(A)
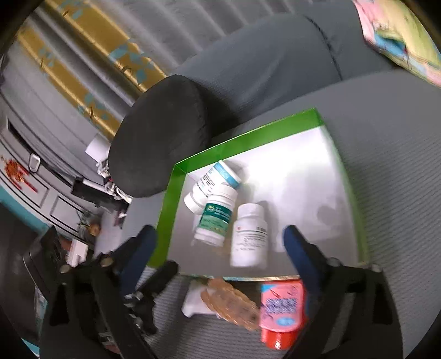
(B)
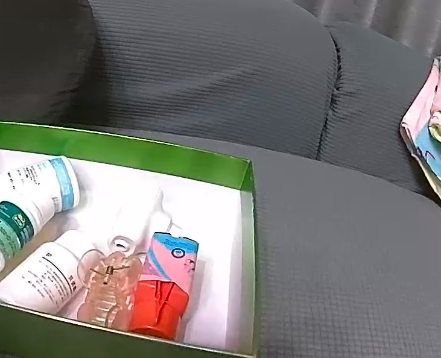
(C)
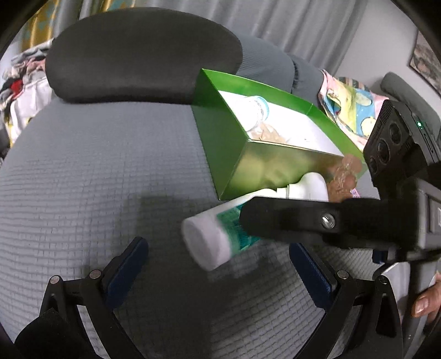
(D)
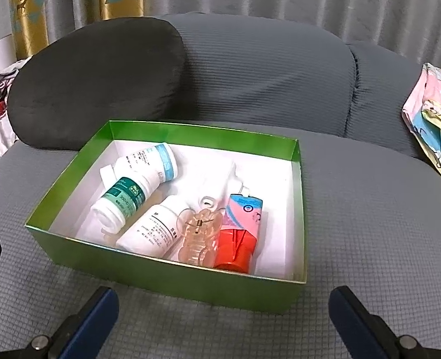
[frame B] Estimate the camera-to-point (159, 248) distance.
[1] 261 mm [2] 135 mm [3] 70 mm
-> 1
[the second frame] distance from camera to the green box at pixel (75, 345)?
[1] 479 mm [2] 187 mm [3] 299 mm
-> 2
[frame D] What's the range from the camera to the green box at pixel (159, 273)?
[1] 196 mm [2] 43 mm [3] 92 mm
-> 1
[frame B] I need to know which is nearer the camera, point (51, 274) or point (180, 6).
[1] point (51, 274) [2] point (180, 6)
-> 1
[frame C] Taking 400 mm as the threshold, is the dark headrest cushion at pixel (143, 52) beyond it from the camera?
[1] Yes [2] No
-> 2
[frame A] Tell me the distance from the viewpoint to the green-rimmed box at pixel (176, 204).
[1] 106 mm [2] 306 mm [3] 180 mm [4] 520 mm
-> 2
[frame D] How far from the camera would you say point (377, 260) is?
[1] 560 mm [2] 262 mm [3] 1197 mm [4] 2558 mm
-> 2
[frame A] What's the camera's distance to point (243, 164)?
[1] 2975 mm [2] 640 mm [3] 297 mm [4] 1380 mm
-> 3
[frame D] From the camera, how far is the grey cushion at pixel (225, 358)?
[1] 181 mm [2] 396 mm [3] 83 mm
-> 1
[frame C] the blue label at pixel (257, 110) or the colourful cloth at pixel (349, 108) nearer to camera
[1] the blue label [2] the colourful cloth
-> 1
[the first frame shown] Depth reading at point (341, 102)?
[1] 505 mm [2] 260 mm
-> 2
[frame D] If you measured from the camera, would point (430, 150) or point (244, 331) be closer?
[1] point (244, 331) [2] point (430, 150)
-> 1
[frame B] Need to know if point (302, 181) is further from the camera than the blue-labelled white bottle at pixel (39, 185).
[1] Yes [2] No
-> 1
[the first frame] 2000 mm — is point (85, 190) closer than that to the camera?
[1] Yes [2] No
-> 1
